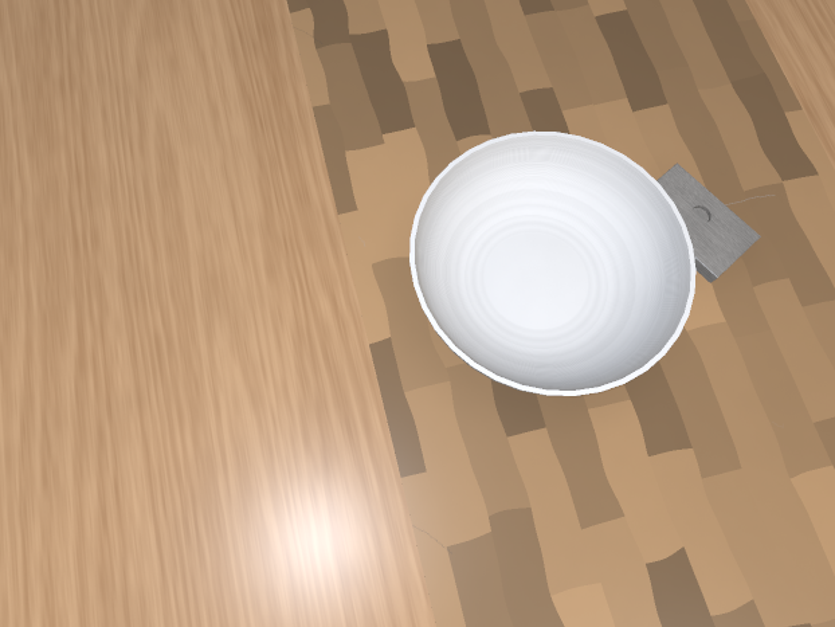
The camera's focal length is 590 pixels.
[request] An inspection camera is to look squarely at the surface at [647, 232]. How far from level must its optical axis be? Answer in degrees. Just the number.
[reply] 39
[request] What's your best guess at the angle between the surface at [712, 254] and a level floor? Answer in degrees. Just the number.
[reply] 0
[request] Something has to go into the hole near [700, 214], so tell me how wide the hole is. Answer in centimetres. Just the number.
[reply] 1.4
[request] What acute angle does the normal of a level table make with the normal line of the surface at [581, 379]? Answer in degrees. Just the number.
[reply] 54
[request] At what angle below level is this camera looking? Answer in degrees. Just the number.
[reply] 72
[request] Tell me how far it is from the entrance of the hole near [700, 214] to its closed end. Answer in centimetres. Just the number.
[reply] 0.3
